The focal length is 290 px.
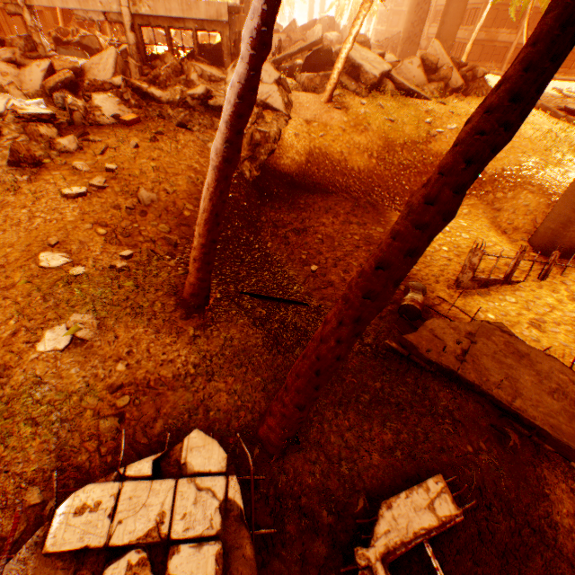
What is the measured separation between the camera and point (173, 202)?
789 cm

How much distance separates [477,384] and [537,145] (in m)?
14.7

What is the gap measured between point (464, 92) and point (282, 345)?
868 inches

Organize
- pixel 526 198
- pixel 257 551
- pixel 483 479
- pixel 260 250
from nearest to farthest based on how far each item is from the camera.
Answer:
1. pixel 257 551
2. pixel 483 479
3. pixel 260 250
4. pixel 526 198

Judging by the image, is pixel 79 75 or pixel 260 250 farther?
pixel 79 75

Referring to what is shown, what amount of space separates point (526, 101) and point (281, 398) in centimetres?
358

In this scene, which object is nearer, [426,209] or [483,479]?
[426,209]

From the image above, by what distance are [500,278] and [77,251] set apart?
11553 millimetres

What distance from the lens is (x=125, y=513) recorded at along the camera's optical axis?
9.64ft

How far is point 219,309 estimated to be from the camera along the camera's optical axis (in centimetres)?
593

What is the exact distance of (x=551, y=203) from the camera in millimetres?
11633

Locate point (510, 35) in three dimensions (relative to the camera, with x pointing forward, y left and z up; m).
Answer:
(32.69, -25.38, 28.65)

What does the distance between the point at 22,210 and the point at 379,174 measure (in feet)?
41.7

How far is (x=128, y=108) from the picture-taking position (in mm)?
10516

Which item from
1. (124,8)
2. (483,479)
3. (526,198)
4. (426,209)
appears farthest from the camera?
(124,8)

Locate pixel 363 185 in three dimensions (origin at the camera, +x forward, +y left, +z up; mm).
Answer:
(12906, -3408, 4578)

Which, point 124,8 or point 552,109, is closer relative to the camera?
point 124,8

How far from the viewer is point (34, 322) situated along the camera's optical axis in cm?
454

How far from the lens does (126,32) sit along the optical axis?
48.8 ft

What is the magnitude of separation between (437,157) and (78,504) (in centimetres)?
1638

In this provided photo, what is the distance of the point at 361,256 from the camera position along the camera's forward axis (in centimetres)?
948

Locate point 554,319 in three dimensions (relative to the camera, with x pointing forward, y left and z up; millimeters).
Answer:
(8148, -7576, -904)

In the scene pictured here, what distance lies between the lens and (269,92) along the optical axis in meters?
12.9
